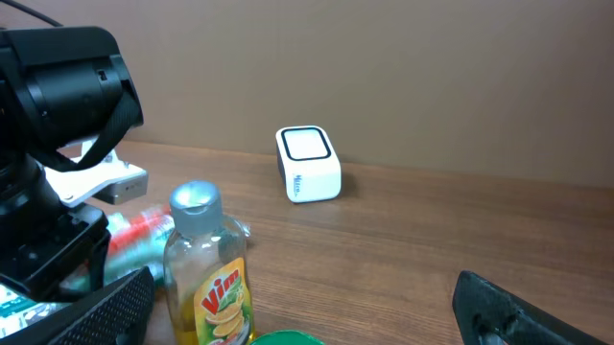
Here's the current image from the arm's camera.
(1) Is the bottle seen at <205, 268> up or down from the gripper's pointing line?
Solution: down
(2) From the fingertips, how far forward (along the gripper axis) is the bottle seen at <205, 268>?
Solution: 0.083 m
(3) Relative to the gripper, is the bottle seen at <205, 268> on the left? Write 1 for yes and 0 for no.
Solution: 1
